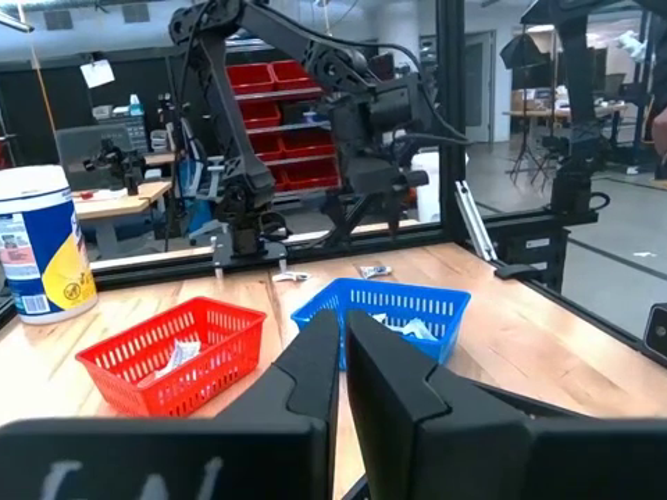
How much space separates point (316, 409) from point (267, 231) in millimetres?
717

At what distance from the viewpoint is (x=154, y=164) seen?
3.340 m

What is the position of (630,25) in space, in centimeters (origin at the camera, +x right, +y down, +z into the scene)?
(264.7, -201.1, 420.5)

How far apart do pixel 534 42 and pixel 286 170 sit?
2460 millimetres

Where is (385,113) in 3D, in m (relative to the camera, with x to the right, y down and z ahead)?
(0.065, -0.174, 0.580)

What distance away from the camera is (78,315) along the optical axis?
2.030 ft

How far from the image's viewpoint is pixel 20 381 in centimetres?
46.5

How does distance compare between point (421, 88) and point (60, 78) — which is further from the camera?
point (60, 78)

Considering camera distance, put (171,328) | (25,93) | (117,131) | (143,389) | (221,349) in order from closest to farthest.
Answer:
1. (143,389)
2. (221,349)
3. (171,328)
4. (117,131)
5. (25,93)

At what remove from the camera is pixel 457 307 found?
1.542ft

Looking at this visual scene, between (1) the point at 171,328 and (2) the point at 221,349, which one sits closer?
(2) the point at 221,349

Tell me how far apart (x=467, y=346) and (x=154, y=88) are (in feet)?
13.563

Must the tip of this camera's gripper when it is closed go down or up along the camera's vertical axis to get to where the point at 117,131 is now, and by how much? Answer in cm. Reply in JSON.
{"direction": "up", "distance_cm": 68.9}

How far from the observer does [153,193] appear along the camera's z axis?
1.911m

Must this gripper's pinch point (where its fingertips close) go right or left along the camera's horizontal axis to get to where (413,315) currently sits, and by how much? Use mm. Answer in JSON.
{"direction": "right", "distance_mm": 83}

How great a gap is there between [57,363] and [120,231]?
1.997 meters

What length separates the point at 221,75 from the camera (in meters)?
0.687

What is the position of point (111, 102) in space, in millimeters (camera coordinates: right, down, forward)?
(-1950, -1301, 3817)

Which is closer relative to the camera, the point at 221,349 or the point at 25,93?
the point at 221,349

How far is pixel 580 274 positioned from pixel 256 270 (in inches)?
90.11

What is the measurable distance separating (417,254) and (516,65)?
401.0 centimetres

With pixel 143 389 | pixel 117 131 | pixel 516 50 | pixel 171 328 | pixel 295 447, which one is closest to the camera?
pixel 295 447

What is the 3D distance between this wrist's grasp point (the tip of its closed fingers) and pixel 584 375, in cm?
39.0

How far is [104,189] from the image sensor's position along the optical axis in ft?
7.076

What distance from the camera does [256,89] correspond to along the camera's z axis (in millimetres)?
3646

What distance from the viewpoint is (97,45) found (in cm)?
382.6

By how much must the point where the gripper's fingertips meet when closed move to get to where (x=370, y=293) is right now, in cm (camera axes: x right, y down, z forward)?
(3.8, 2.9, 40.1)
